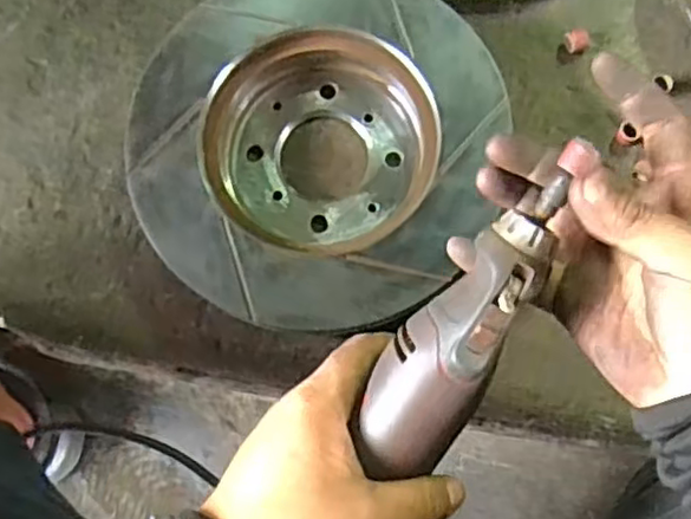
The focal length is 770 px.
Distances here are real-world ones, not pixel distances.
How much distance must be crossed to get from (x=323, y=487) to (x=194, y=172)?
10.98 inches

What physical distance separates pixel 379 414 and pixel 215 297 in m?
0.211

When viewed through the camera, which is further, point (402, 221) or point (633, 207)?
point (402, 221)

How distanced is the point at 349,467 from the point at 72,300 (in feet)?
1.024

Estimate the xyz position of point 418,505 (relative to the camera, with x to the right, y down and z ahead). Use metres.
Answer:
(0.029, 0.098, 0.305)

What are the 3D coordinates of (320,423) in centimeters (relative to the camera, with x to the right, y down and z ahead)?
(-1.0, 6.7, 31.5)

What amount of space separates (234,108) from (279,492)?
1.030 feet

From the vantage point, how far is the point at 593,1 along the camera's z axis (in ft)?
1.885

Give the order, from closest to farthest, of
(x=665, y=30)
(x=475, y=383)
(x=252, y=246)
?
(x=475, y=383), (x=252, y=246), (x=665, y=30)

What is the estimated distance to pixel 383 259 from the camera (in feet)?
1.650

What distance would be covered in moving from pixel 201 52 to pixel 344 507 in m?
0.345

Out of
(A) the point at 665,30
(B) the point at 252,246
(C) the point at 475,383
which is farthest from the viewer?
(A) the point at 665,30

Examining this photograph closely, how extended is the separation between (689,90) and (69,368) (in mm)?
608

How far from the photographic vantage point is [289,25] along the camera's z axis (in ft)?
1.758

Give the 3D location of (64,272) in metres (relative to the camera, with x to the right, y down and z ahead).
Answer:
(-0.197, 0.009, 0.548)

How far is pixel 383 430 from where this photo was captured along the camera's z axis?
31.4 cm

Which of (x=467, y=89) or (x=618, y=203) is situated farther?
(x=467, y=89)

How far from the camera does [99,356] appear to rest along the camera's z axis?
561mm

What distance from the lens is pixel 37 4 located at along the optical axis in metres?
0.594

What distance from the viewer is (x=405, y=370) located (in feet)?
1.025

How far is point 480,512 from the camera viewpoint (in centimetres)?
71.5

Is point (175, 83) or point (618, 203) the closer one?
point (618, 203)

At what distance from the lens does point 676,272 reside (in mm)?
269
